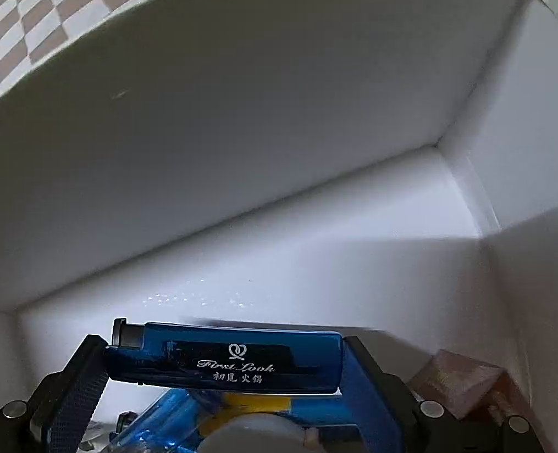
Looking at this photo, what's the depth of the spot at (62,124)? Tell me briefly. -> Looks like 6.0 cm.
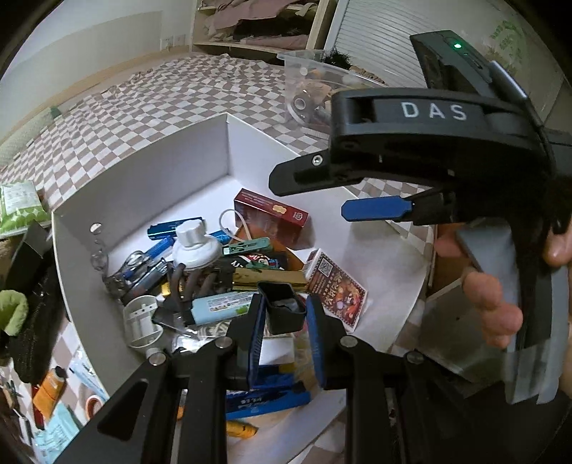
Looking at this photo, what's the depth of the spot at (335,210)? Tell me briefly. -> Looks like 22.6 cm.
